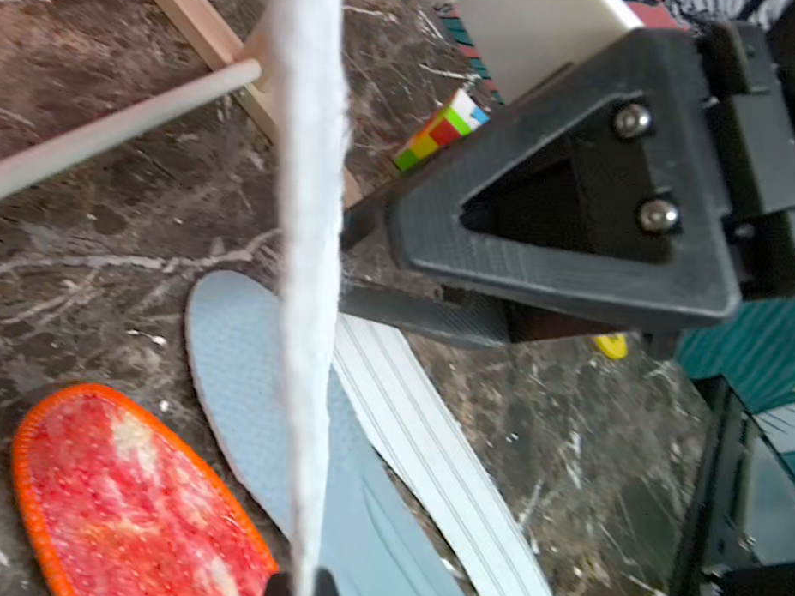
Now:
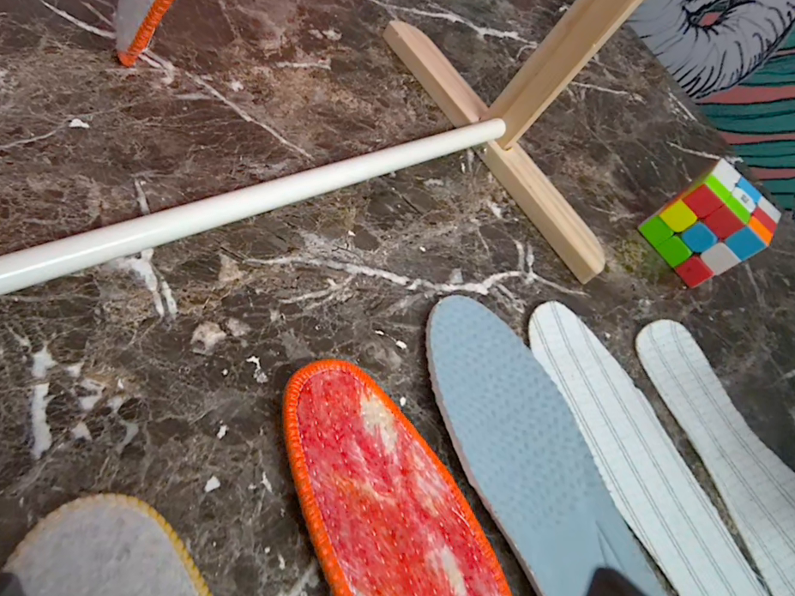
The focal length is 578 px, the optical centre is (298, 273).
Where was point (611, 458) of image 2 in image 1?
[374, 404]
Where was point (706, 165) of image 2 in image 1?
[452, 85]
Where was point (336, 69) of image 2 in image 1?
[59, 2]
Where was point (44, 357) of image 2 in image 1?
out of view
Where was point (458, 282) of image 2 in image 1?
[219, 253]
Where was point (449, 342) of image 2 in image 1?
[212, 326]
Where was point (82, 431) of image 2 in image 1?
out of view
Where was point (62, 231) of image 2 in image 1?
out of view
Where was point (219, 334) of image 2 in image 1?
out of view
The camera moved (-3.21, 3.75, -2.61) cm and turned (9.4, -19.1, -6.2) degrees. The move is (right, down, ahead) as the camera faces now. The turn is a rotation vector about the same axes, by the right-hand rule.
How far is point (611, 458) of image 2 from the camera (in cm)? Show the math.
Match in image 1: (374, 404)
Lens distortion: small, but non-square pixels can throw off triangulation
Estimated depth ≈ 30.5 cm
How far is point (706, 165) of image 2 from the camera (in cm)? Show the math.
Match in image 1: (452, 85)
Lens distortion: small, but non-square pixels can throw off triangulation
Estimated depth ≈ 55.2 cm
